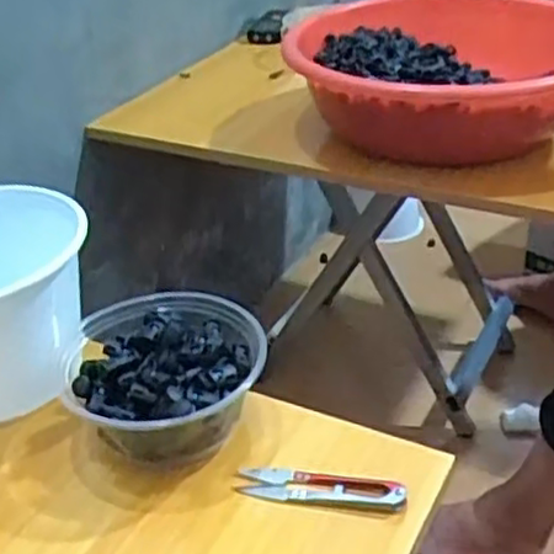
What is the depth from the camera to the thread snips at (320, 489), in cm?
48.9
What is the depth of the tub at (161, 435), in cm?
53.2
